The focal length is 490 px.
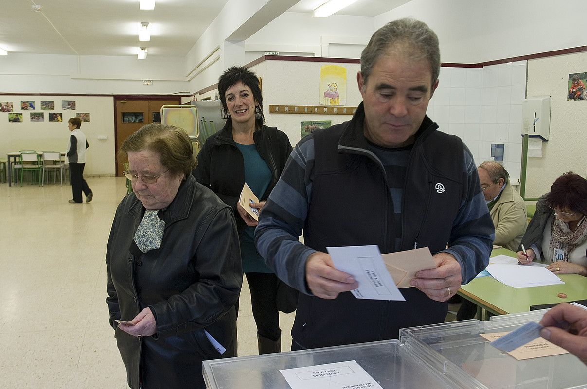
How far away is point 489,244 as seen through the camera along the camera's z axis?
5.04ft

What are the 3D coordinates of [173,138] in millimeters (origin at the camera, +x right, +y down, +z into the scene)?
(-482, -224, 1971)

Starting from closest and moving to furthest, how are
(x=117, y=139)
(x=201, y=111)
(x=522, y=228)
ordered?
(x=522, y=228), (x=201, y=111), (x=117, y=139)

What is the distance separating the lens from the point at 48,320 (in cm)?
423

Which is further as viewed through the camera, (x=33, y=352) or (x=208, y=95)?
(x=208, y=95)

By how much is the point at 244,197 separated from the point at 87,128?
14433mm

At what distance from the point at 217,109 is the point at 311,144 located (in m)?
4.33

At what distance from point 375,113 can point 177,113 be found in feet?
13.9

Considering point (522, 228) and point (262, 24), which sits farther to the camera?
point (262, 24)

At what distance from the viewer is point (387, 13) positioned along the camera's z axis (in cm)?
969

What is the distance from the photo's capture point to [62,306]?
455 cm

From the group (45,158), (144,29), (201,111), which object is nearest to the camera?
(201,111)

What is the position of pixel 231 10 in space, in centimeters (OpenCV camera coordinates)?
(-99, -294, 786)

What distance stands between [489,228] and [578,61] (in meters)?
4.42

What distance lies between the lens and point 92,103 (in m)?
15.4

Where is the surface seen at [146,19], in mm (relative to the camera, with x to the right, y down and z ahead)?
(-2936, -3510, 9828)

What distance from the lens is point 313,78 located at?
5766 mm

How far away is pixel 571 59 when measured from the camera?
5098 mm

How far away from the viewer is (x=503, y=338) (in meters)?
1.13

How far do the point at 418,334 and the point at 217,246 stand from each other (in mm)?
822

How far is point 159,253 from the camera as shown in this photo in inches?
73.0

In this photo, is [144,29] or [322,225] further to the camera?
[144,29]

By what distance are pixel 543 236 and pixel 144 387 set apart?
115 inches
